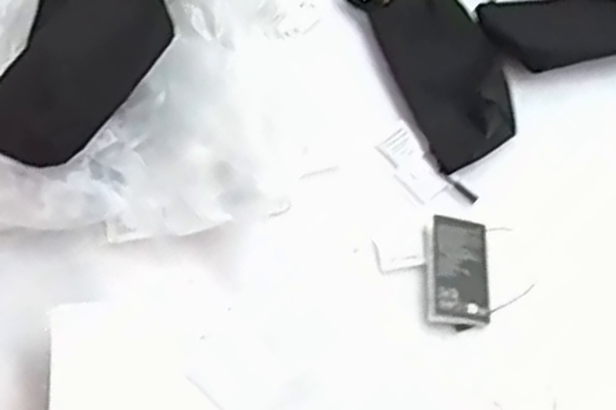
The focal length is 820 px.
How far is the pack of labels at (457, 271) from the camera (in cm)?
65.9
